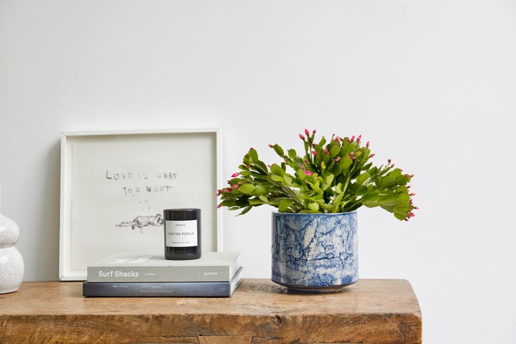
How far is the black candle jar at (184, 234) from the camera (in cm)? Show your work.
Edges: (182, 208), (182, 260)
True span ≈ 11.3 cm
Span in the image = 260 − 208 = 52 px
Focal length ≈ 500 px
Distance from the camera = focal length × true span / span in the image = 500 × 11.3 / 52 = 108.7 cm
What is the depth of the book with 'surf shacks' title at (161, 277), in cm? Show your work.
Edges: (87, 274), (242, 274)
True span ≈ 32.5 cm
Span in the image = 242 − 87 = 155 px
Distance from the camera = focal length × true span / span in the image = 500 × 32.5 / 155 = 104.8 cm
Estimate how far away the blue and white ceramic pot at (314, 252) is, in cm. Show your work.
Edges: (271, 251), (358, 251)
True span ≈ 17.8 cm
Span in the image = 358 − 271 = 87 px
Distance from the camera = focal length × true span / span in the image = 500 × 17.8 / 87 = 102.3 cm
